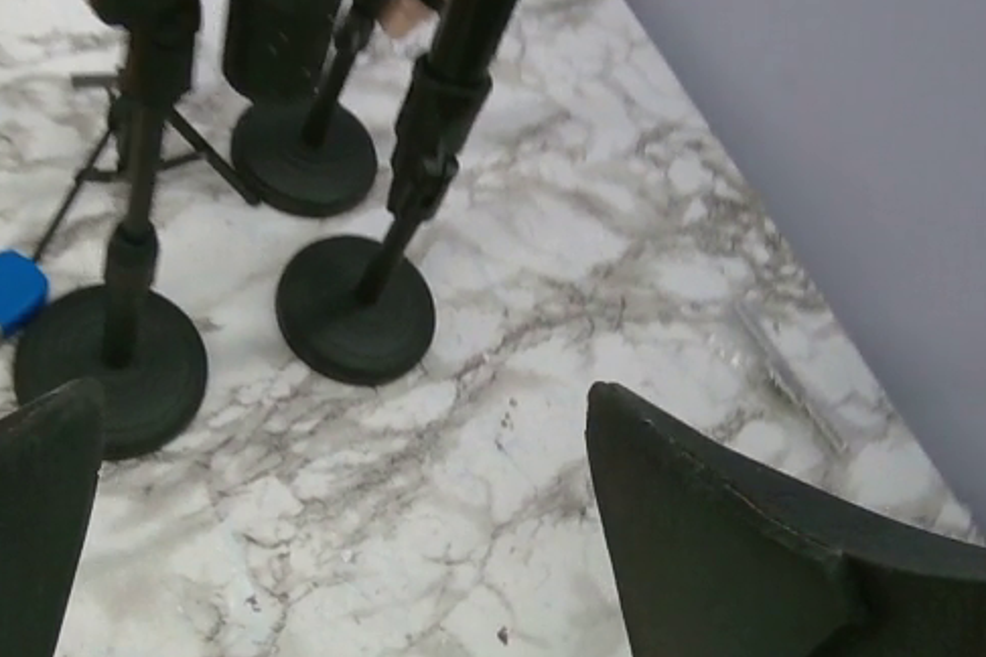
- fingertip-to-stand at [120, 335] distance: 12 in.
